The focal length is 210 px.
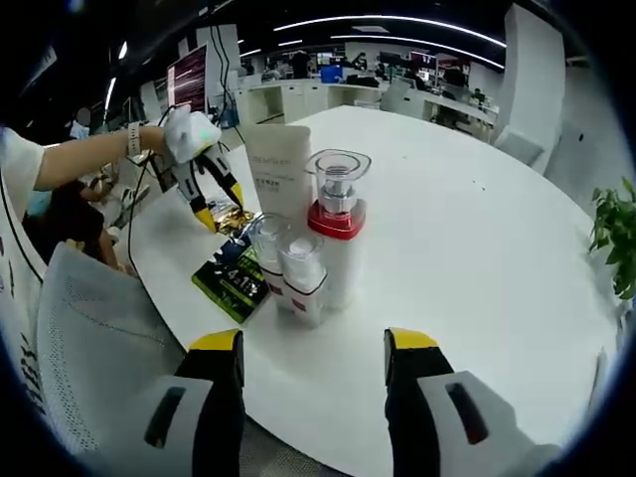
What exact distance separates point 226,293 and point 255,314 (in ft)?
0.17

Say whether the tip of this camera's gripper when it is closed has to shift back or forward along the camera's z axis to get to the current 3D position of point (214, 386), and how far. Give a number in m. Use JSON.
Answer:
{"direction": "back", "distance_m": 0.069}

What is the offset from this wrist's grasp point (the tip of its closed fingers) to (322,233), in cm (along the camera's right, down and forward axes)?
(-0.6, -6.0, 1.7)

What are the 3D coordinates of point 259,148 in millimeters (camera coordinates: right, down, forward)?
(-40, -65, 137)

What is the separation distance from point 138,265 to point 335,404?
0.38 m

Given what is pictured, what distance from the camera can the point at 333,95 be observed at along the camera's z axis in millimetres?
2155

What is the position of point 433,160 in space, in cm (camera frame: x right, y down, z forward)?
(32.4, -21.6, 48.1)

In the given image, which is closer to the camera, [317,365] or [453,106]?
[317,365]

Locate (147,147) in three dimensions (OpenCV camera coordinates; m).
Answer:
(-0.271, -0.149, 0.235)

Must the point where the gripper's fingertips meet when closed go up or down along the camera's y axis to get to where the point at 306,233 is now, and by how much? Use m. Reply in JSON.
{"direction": "up", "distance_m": 0.060}

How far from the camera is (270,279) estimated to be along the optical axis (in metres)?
0.18

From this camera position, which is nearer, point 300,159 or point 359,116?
point 300,159

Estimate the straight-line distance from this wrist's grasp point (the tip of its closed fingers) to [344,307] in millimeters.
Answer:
102

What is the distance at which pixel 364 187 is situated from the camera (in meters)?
0.39

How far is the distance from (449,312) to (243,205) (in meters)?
0.37

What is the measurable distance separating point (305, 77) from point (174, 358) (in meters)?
4.60

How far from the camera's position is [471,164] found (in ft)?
1.58

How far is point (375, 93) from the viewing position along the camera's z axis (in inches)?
90.45

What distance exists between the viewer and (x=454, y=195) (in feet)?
1.21

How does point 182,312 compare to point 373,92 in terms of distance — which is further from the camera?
point 373,92

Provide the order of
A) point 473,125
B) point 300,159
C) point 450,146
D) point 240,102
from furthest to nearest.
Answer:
point 240,102 → point 473,125 → point 450,146 → point 300,159

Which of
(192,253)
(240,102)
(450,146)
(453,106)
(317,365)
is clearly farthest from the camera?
(240,102)

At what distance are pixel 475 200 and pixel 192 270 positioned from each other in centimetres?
55.7

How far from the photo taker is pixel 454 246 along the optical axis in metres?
0.28

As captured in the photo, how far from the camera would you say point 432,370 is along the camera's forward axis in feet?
0.21

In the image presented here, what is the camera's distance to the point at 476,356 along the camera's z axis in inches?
6.35

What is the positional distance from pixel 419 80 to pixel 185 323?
4448mm
